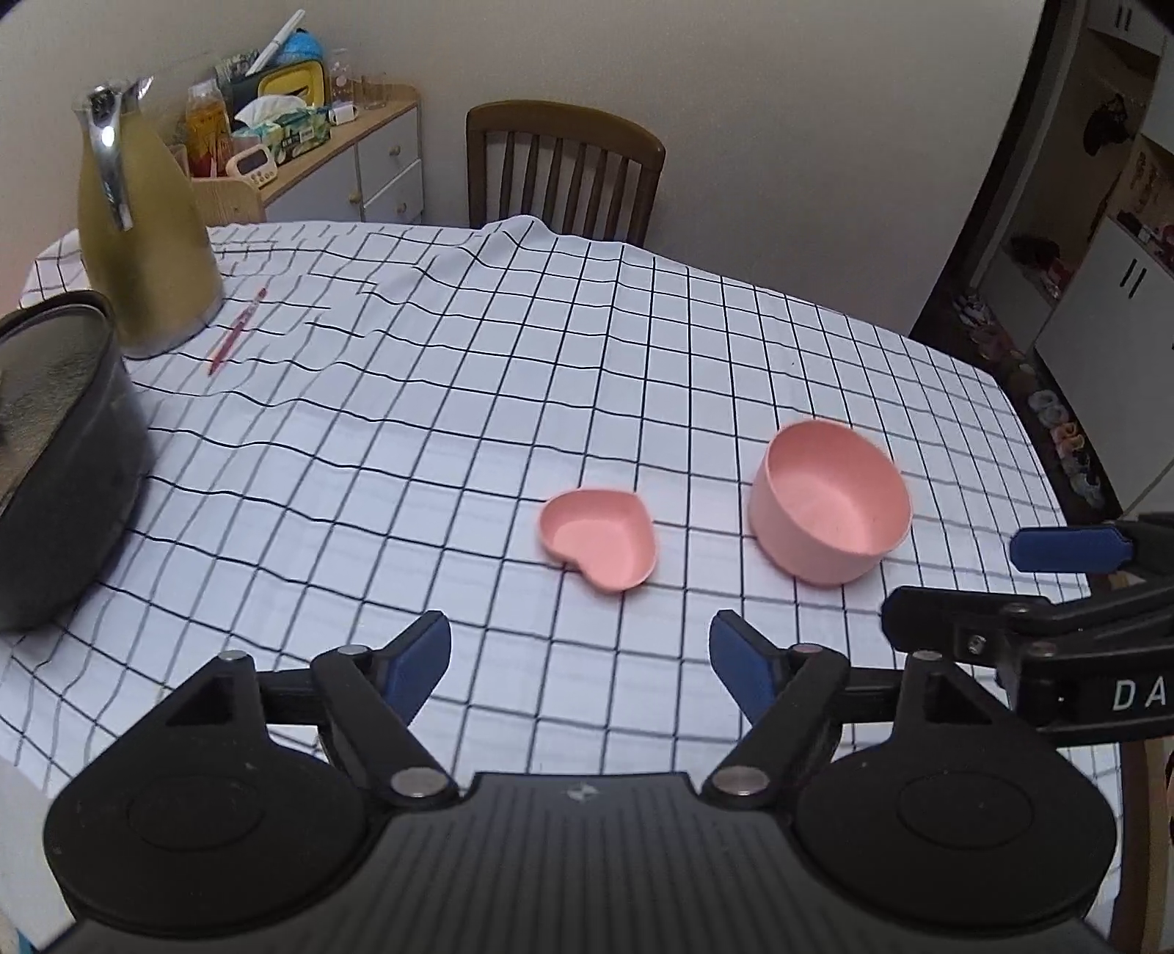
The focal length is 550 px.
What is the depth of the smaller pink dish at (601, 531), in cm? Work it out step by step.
Real span ≈ 6.8 cm
Opposite edges: (547, 550), (653, 529)
Span in the image = √((653 - 547)² + (550 - 529)²) = 108 px
Distance = focal length · real span / span in the image = 550 · 6.8 / 108 = 34.6 cm
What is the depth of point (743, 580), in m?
0.347
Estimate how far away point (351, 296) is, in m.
0.486
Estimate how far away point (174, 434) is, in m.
0.365
